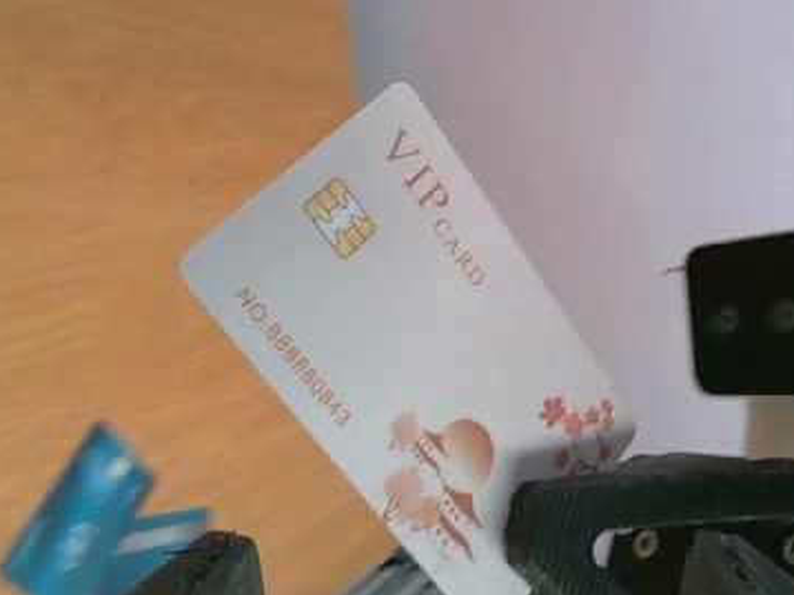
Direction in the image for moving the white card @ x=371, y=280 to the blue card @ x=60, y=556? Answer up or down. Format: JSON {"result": "down"}
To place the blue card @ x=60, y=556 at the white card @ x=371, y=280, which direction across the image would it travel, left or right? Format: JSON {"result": "right"}
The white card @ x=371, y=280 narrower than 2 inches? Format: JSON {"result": false}
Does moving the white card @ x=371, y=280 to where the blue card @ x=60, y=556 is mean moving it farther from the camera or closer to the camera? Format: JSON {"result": "farther"}
